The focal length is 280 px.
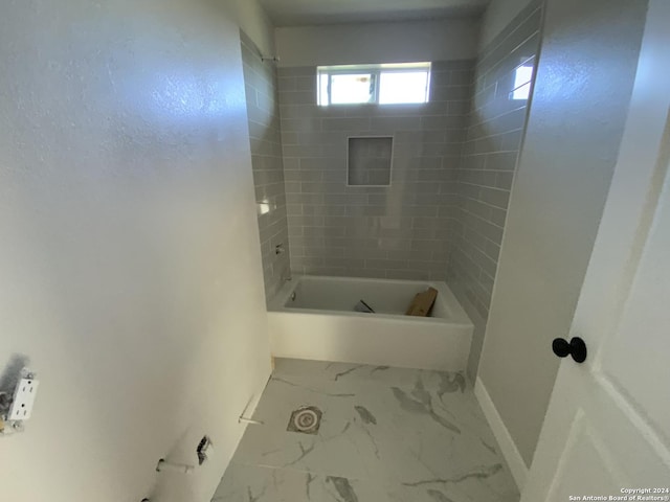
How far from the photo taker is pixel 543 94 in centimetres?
123

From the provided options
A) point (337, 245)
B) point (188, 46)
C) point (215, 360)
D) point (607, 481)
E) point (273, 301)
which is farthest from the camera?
point (337, 245)

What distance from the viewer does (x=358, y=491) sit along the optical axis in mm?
1306

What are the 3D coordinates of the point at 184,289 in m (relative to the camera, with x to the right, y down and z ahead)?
(-0.55, 0.14, 1.03)

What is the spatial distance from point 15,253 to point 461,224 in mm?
2382

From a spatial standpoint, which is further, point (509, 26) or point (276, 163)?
point (276, 163)

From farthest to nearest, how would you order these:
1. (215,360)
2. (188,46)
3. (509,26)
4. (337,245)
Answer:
(337,245) → (509,26) → (215,360) → (188,46)

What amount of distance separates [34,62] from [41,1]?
13 centimetres

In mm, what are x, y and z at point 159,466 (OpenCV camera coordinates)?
(-582, 717, 923)

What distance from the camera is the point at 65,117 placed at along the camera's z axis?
23.7 inches

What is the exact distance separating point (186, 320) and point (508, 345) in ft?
5.04

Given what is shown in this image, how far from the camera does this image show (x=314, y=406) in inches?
69.5

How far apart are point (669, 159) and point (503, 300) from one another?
1126mm

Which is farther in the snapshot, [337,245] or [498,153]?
[337,245]

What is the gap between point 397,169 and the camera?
7.88 feet

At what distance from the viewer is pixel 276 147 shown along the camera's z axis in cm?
227

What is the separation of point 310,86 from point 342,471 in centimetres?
260

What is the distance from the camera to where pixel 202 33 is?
1.12 metres

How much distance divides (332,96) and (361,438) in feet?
8.06

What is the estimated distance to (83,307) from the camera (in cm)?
65

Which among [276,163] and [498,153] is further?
[276,163]

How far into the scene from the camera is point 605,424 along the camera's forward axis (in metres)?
0.66

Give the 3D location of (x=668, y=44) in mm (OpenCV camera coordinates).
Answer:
(640, -397, 534)
